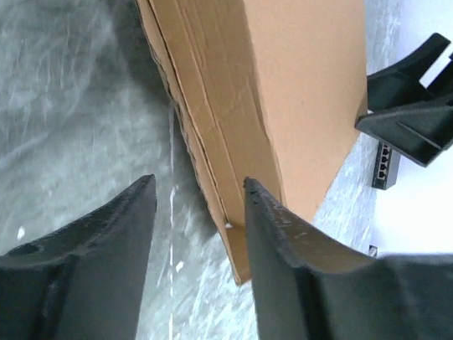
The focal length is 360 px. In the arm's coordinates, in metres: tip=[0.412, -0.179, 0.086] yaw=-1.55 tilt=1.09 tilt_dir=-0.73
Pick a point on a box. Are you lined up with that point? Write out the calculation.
Box: at (285, 99)
Where the gripper would land if lowered straight down: (92, 157)
Gap right in the picture ≈ 0.092 m
Gap up in the picture ≈ 0.030 m
Picture right, in the arm's axes = (cos(yaw), sin(yaw)) = (cos(-1.55), sin(-1.55)) = (0.021, -1.000)
Picture up, in the arm's axes = (-sin(yaw), cos(yaw)) = (1.000, 0.021)
Move = gap right · picture right + gap up · picture up = 0.092 · (0.021, -1.000) + 0.030 · (1.000, 0.021) = (0.032, -0.091) m
New position = tip + move = (0.412, -0.179) + (0.032, -0.091) = (0.444, -0.270) m
Distance to move = √(0.032² + (-0.091)²) = 0.096 m
Lined up (within 0.02 m)? 0.096 ≥ 0.02, so no
